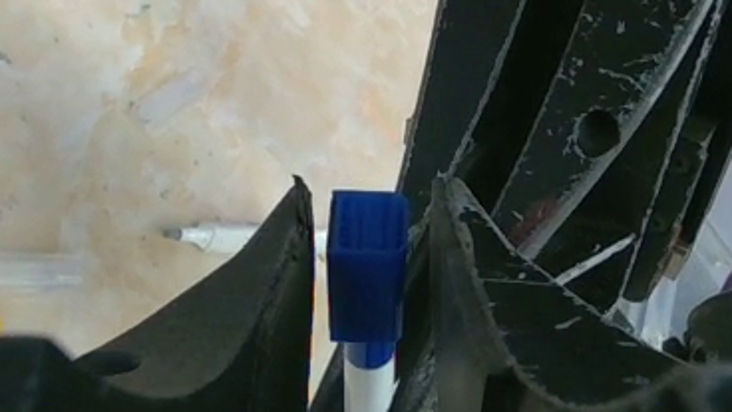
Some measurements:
The span of the small blue pen cap near x=366, y=211 from edge to edge is 12 millimetres.
The camera sees the small blue pen cap near x=366, y=211 at a depth of 140 millimetres.
